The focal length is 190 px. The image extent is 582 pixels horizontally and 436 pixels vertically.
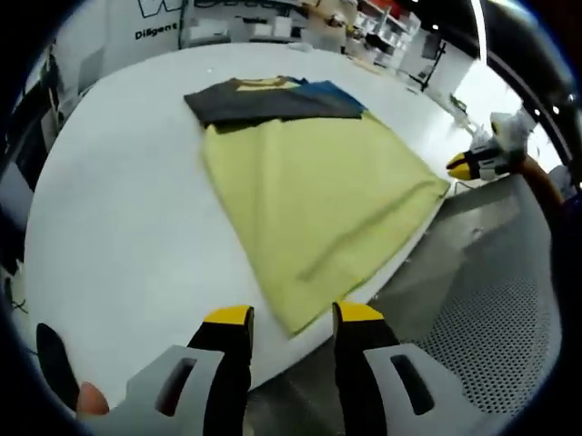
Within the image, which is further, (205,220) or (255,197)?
(255,197)

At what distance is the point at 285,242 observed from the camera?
160 mm

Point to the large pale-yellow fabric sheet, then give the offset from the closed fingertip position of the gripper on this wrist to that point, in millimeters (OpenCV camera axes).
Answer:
(318, 204), offset (26, -63, 64)

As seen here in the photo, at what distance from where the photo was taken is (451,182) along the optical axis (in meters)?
0.322

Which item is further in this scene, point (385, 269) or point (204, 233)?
point (385, 269)

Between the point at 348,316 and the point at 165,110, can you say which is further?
the point at 165,110

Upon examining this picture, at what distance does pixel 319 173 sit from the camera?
21.5cm

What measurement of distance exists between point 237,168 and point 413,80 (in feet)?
6.864

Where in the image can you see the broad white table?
[127,200]

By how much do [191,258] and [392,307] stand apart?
0.594ft

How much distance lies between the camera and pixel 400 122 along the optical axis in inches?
16.22

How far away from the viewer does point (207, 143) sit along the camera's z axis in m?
0.198

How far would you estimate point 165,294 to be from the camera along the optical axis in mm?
114

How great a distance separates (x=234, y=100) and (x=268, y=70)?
25.9cm

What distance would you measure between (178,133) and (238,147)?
0.096m

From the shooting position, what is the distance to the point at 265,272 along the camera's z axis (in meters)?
0.142

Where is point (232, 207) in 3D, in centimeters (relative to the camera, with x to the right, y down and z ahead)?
(-5.6, -0.9, 16.7)

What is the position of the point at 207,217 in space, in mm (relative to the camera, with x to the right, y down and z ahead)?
(-77, 0, 158)

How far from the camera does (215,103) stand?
0.818 feet
